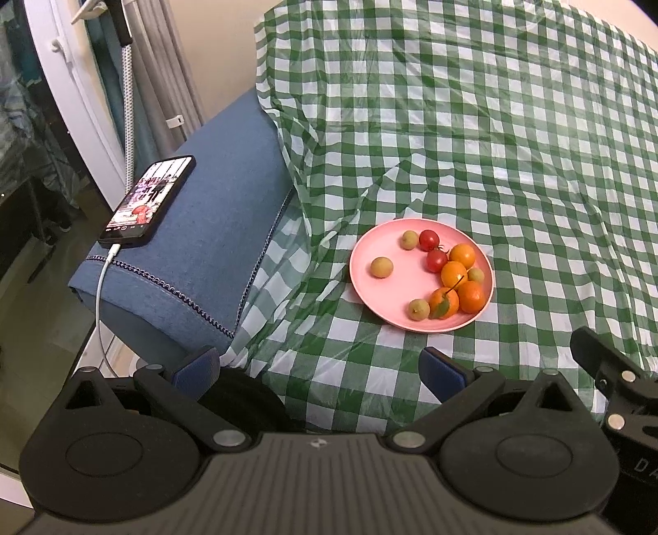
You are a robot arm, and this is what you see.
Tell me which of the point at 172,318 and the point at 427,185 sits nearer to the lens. The point at 172,318.
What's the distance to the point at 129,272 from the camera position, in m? Approx. 0.258 meters.
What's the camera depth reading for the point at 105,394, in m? Approx. 0.066 meters.
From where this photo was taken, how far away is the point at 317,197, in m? Approx. 0.529 meters.
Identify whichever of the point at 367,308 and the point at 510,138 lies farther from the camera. The point at 510,138.
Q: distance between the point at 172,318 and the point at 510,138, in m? Approx. 0.694 meters.
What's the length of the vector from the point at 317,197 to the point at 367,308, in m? Approx. 0.239 meters.
